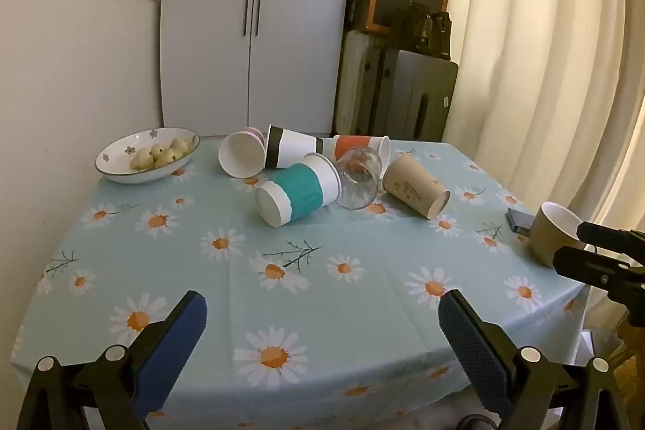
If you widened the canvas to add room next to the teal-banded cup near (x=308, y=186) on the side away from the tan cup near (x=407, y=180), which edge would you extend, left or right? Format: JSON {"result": "left"}
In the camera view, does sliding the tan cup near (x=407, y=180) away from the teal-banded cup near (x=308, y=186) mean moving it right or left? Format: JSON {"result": "right"}
